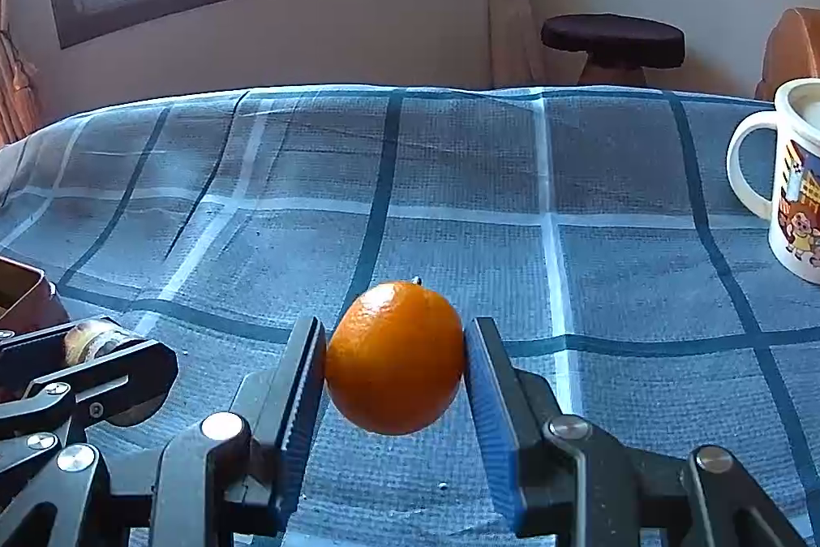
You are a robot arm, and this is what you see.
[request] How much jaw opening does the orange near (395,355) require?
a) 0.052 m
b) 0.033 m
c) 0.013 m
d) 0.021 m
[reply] b
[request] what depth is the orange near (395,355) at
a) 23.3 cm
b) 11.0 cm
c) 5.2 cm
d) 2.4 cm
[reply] b
